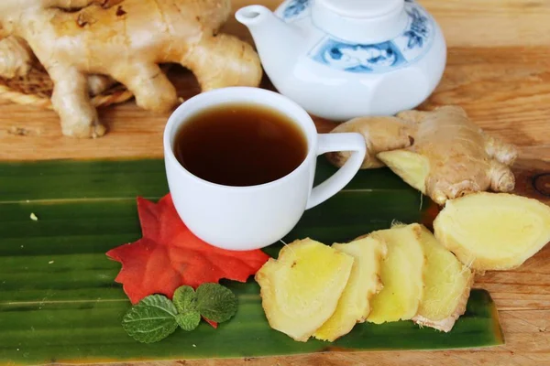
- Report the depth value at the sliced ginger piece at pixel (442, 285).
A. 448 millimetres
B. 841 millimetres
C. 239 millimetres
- A
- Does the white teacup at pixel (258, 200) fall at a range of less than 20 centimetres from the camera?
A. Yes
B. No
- B
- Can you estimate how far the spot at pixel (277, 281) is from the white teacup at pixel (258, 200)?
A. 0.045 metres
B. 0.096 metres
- A
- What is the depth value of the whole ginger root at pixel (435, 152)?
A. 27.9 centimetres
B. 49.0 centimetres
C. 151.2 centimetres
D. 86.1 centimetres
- B
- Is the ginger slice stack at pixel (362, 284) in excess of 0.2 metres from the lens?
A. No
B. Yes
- B
